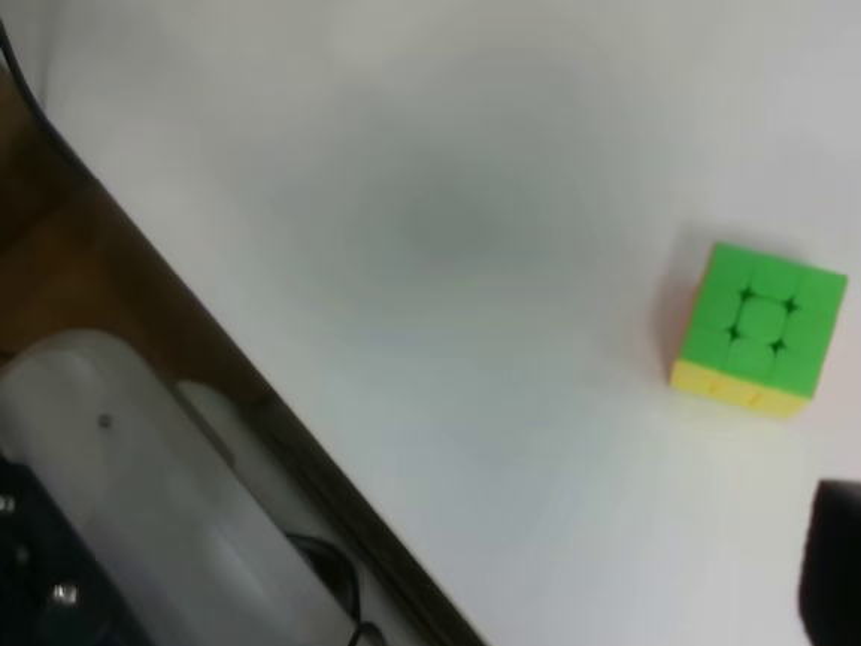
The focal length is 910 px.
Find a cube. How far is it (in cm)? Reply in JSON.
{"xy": [761, 327], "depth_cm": 35.9}
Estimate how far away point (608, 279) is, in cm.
43.0
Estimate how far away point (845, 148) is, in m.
0.434
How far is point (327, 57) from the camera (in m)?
0.472
